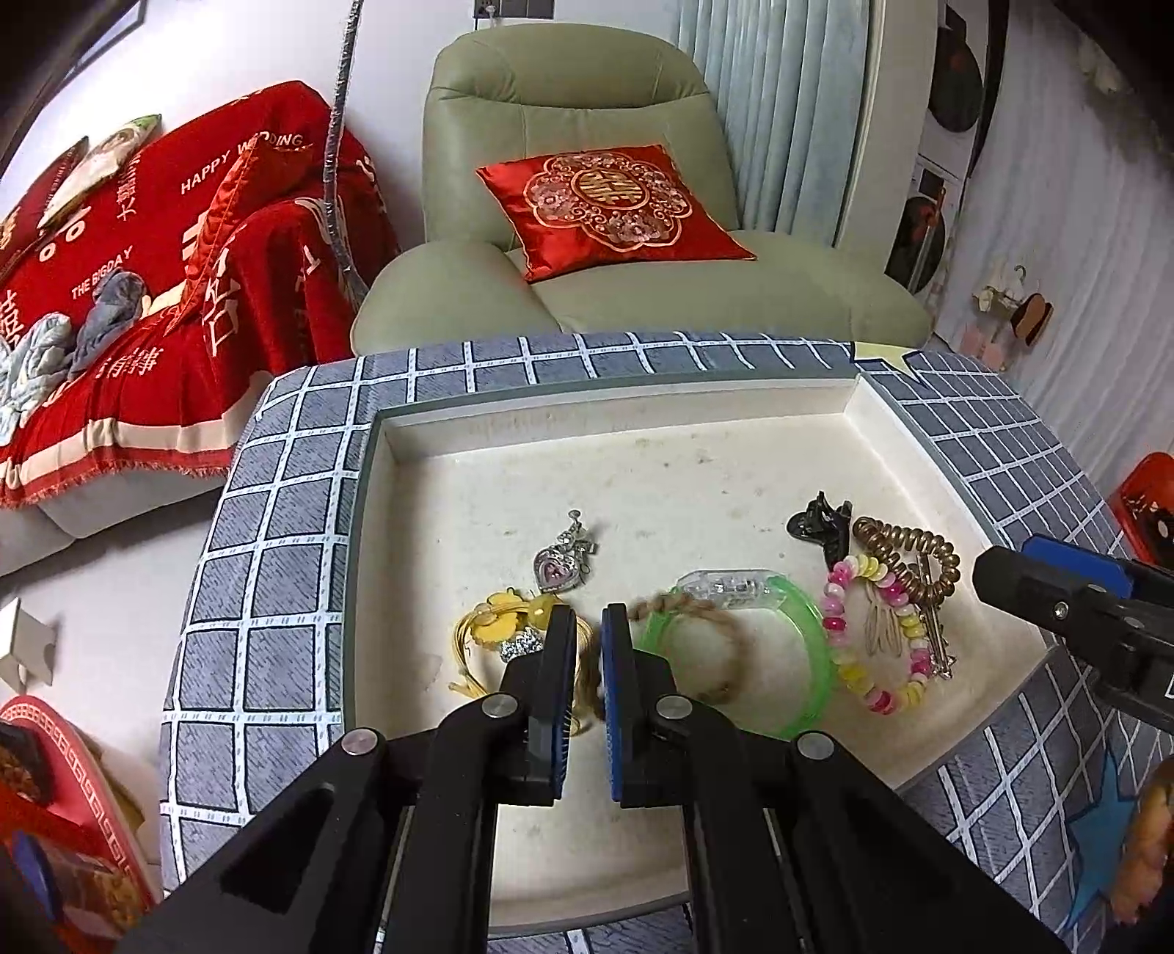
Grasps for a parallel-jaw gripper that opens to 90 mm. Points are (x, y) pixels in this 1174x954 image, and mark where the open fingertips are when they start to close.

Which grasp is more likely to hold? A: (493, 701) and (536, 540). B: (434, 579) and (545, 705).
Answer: B

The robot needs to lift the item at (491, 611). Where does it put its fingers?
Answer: [[472, 572], [573, 653]]

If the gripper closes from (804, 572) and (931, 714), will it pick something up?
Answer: Yes

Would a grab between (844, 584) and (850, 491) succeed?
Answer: No

